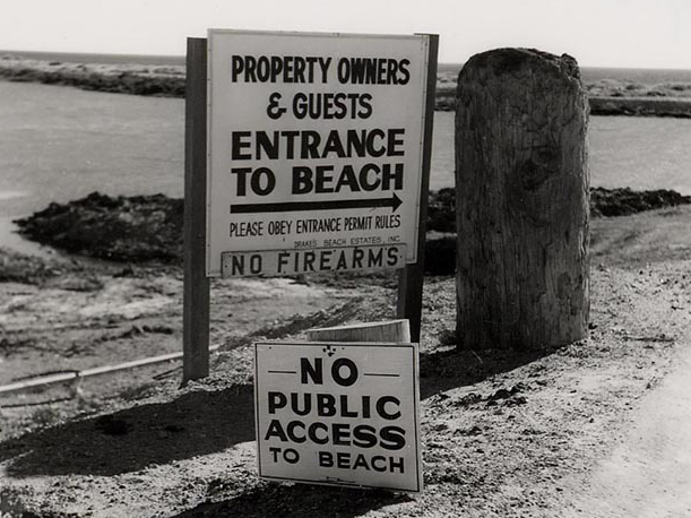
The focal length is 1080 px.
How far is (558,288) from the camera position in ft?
22.2

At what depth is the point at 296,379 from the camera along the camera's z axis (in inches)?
183

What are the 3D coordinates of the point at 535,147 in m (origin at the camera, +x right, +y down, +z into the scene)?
(1.16, -0.68, 6.62)

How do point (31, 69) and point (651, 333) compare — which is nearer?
point (651, 333)

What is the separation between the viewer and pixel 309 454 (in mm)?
4672

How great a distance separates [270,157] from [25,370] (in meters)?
9.85

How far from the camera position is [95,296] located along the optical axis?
62.0 ft

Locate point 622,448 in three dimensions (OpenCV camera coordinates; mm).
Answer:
(1298, 888, 5072)

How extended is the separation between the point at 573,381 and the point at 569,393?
0.23 meters

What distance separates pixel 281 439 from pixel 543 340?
2647 mm

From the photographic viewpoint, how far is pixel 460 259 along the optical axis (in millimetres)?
6968

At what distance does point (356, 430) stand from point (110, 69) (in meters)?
67.7

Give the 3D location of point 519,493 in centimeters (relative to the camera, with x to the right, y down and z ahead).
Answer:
(73, 99, 455)

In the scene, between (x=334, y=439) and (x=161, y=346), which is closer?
(x=334, y=439)

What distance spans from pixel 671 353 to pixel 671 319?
927 millimetres

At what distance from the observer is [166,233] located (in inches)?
885

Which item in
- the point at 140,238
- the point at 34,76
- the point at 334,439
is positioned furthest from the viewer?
the point at 34,76

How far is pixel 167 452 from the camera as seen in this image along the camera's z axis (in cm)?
585

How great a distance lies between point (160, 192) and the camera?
26.2 meters

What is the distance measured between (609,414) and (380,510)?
1669mm

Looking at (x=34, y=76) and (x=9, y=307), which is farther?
(x=34, y=76)

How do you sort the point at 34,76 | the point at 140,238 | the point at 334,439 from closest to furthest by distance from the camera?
1. the point at 334,439
2. the point at 140,238
3. the point at 34,76

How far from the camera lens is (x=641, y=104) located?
3039cm
